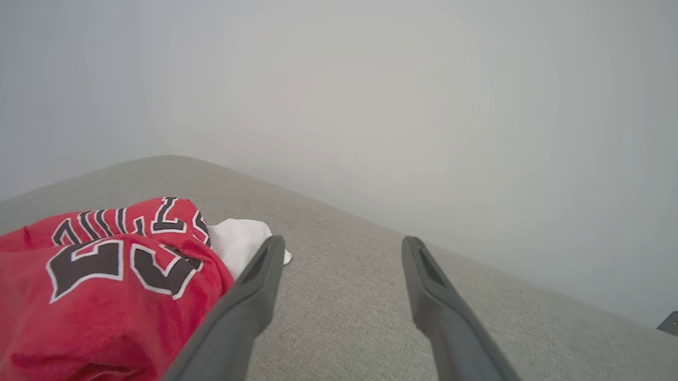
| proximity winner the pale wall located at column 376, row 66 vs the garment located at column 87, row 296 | garment |
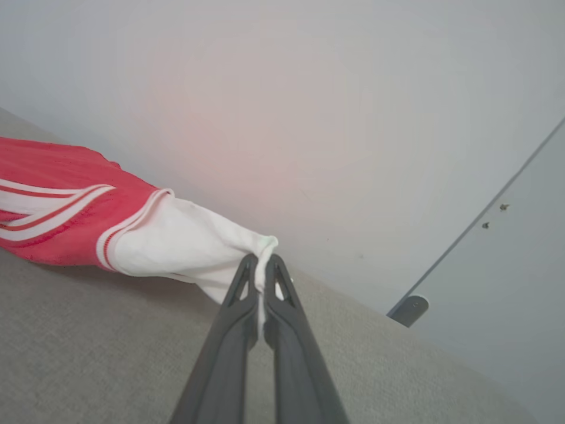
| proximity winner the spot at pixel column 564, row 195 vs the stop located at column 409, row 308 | spot at pixel column 564, row 195 |
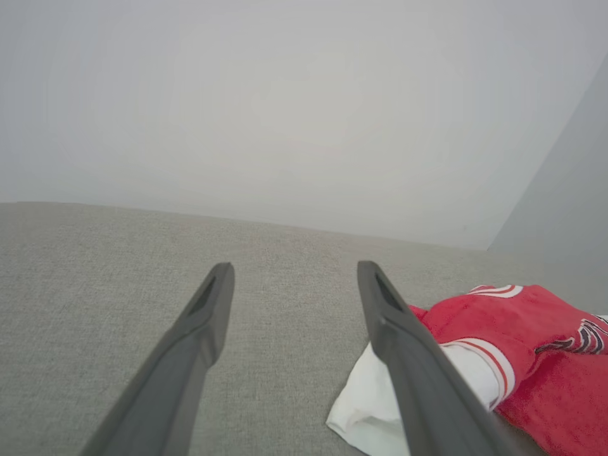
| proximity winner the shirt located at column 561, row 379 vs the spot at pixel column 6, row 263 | shirt located at column 561, row 379 |
